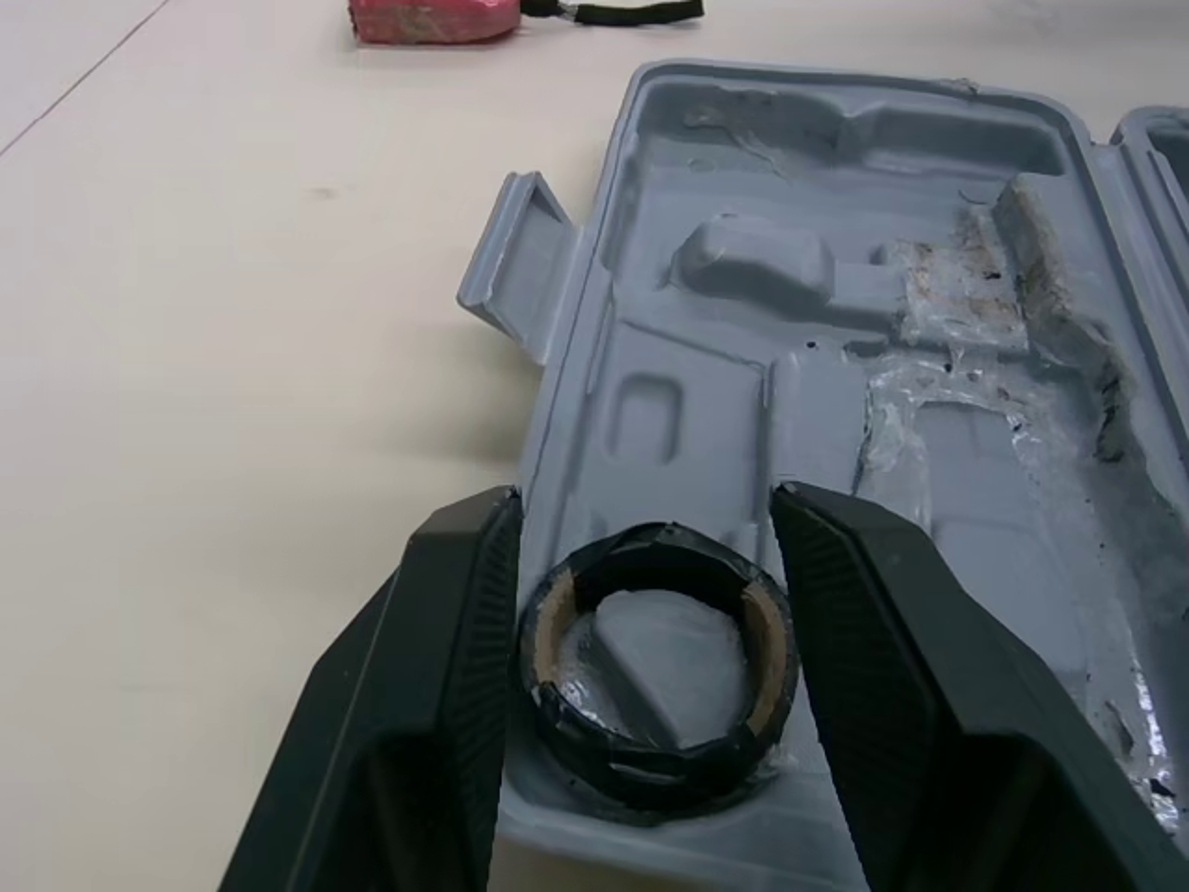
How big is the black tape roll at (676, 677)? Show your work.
True size ≈ 4.2 cm
Edge pixels: (539, 586), (774, 742)
Size in the image = √((774 − 539)² + (742 − 586)²) = 282 px
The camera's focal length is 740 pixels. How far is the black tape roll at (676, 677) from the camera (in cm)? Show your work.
Depth = focal length × true size ÷ size in the image = 740 × 4.2 ÷ 282 = 11.0 cm
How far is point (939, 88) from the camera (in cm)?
19.2
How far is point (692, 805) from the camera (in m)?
0.099
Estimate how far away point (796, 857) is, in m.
0.094
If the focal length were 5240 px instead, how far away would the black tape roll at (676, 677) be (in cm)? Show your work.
Depth = focal length × true size ÷ size in the image = 5240 × 4.2 ÷ 282 = 78.0 cm
